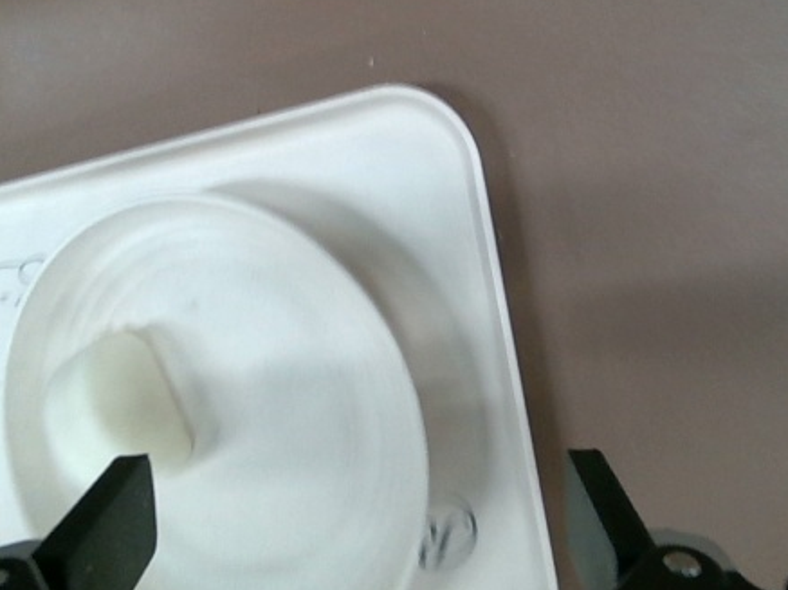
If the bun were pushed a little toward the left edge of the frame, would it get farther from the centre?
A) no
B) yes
B
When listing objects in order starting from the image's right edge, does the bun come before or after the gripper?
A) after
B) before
A
